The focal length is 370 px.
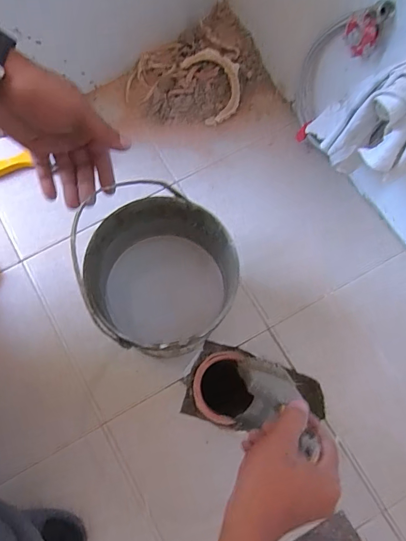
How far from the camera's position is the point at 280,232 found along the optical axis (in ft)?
2.138

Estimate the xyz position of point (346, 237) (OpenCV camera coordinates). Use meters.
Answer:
(0.244, -0.054, 0.665)

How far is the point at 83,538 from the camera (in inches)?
19.49

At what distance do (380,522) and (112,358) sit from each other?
1.501 feet

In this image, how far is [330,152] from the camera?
578mm

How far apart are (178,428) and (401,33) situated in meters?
0.599

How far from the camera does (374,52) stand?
20.64 inches

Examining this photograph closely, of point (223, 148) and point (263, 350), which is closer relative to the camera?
point (263, 350)

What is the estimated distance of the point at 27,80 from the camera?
30.8cm

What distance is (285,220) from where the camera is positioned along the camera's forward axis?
2.164 ft

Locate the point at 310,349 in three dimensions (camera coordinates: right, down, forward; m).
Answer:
(0.170, 0.127, 0.604)

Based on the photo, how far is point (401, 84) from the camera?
0.451 meters

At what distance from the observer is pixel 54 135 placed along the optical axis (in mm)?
357

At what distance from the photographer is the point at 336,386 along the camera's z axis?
591mm

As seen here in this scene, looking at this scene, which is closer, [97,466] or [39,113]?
[39,113]

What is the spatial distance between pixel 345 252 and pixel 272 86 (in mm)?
347

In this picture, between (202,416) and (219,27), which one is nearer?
(202,416)

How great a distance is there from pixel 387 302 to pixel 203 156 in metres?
0.404

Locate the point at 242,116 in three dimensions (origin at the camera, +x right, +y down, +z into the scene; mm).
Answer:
(72, -288, 726)

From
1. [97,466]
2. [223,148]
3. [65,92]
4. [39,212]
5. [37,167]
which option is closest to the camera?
[65,92]

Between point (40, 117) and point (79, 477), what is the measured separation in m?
0.482

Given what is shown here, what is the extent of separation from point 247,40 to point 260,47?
0.030 metres

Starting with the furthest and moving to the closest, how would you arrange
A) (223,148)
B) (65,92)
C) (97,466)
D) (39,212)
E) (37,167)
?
(223,148)
(39,212)
(97,466)
(37,167)
(65,92)
